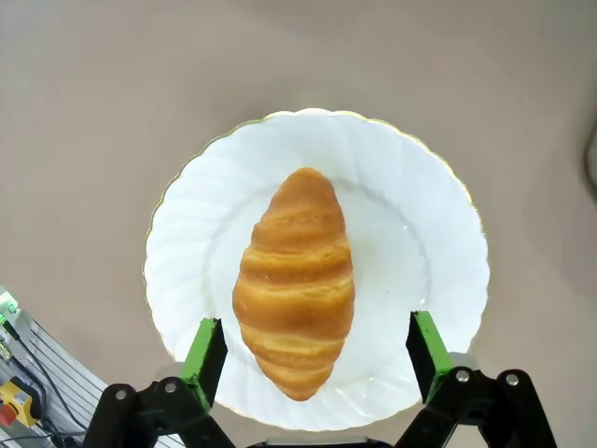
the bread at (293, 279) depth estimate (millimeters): 167
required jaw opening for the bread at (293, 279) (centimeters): 6
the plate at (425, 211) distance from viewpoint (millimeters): 185
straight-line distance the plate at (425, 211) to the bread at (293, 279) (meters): 0.09
